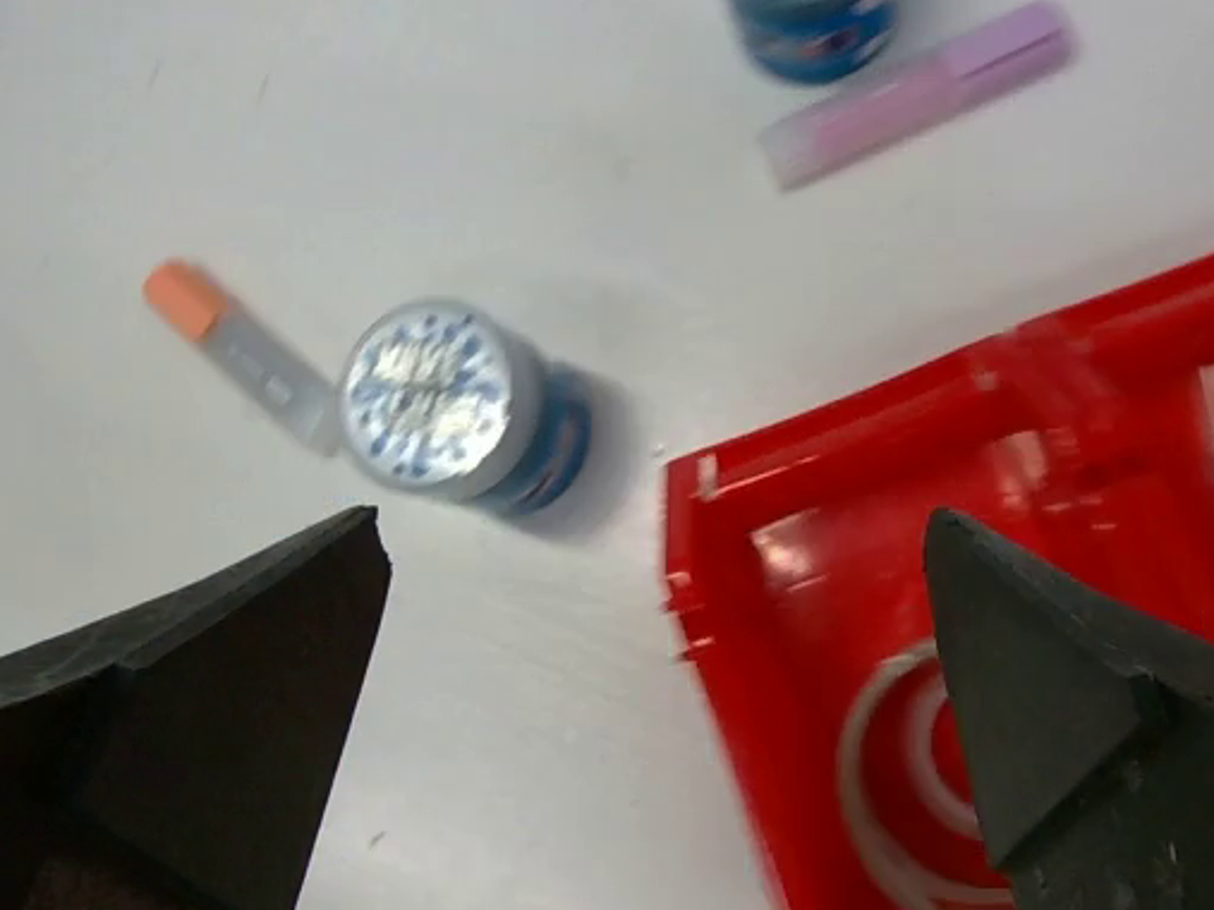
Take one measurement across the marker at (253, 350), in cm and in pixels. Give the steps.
Real size ≈ 2.4 cm
Opposite edges: (230, 377), (269, 332)
Size in the image = sqrt((269 - 230)^2 + (377 - 332)^2) = 60 px
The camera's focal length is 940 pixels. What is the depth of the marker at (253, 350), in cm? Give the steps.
Distance from the camera = focal length * real size / size in the image = 940 * 2.4 / 60 = 37.6 cm
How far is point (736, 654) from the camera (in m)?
0.259
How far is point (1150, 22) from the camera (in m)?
0.339
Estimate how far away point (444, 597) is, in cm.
35.5
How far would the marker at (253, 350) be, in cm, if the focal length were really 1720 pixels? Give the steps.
Distance from the camera = focal length * real size / size in the image = 1720 * 2.4 / 60 = 68.8 cm
